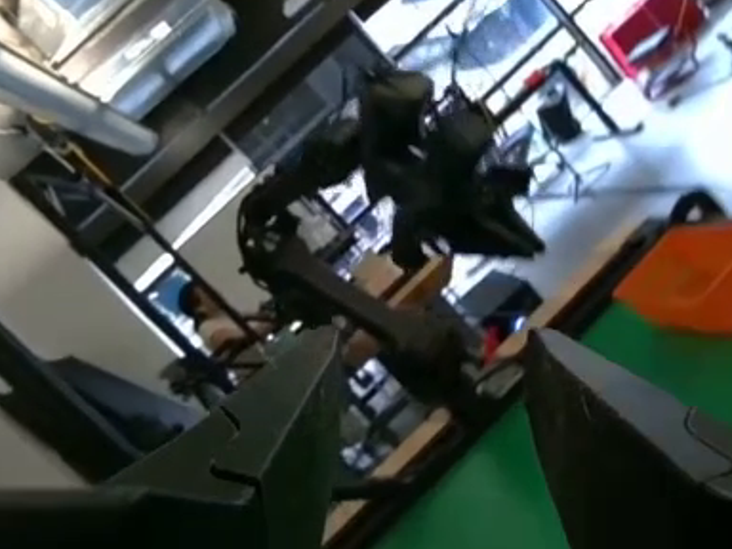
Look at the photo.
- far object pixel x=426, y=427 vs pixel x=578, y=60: pixel x=578, y=60
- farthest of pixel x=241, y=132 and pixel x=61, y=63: pixel x=241, y=132
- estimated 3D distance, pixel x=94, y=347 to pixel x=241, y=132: 174 centimetres
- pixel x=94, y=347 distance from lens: 388 centimetres
